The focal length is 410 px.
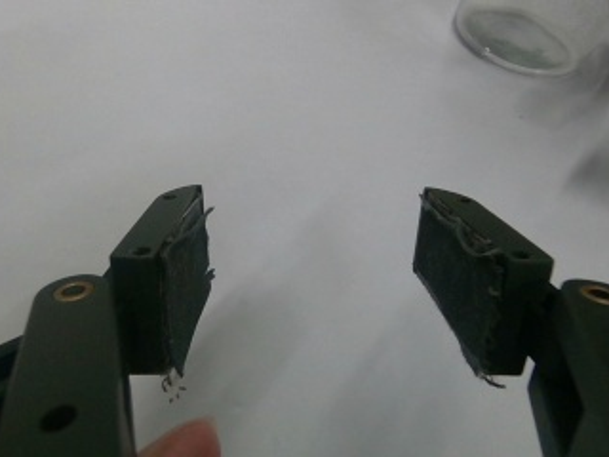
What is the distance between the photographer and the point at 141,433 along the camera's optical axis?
0.107m

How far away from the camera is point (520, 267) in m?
0.070

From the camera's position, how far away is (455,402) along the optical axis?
5.04 inches

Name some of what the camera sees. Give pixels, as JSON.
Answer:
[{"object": "glass", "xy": [524, 29]}]

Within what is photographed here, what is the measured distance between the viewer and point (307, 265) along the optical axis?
145 millimetres

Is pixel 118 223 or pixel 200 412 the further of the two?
pixel 118 223

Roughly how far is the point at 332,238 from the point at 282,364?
0.050 m

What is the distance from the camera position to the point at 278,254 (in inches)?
5.73

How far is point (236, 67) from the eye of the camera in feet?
0.656

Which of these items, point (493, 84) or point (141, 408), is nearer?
point (141, 408)

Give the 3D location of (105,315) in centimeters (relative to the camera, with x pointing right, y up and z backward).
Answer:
(-3.1, -1.4, -6.3)

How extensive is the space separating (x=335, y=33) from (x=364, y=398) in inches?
7.60

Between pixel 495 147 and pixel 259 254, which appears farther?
pixel 495 147

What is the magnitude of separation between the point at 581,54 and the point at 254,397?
0.859 ft

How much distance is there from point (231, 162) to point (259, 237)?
3.7 cm

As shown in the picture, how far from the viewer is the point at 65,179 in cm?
14.7

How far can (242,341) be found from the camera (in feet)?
0.413

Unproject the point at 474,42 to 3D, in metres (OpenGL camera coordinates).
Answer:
(0.098, 0.107, -0.241)
